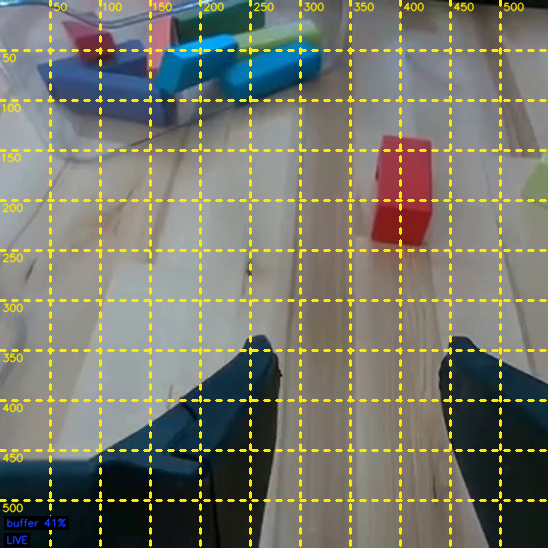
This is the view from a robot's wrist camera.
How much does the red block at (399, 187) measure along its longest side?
2.6 inches or so.
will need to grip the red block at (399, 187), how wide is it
Somewhere near 1.2 inches.
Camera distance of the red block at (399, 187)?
Its depth is about 10.8 inches.
